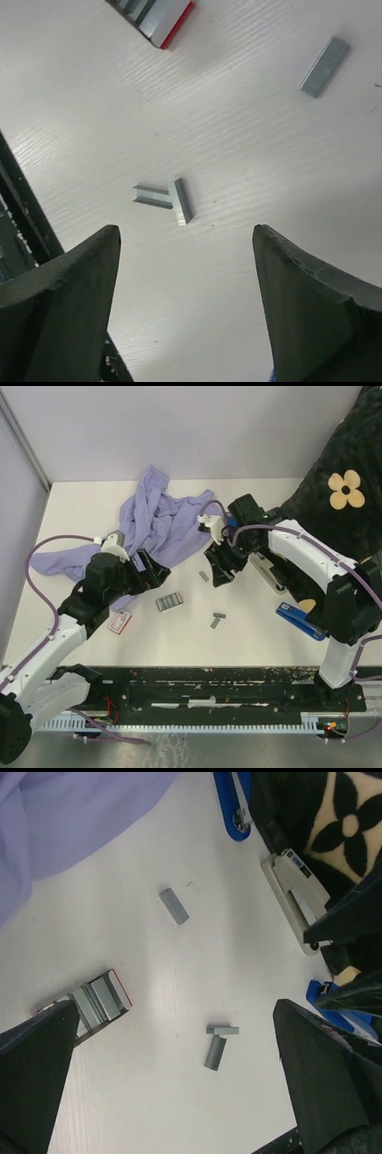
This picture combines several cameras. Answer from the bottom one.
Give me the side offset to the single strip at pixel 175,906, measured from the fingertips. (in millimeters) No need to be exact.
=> Just about 2 millimetres to the left.
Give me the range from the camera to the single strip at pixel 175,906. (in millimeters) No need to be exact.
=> 345 millimetres.
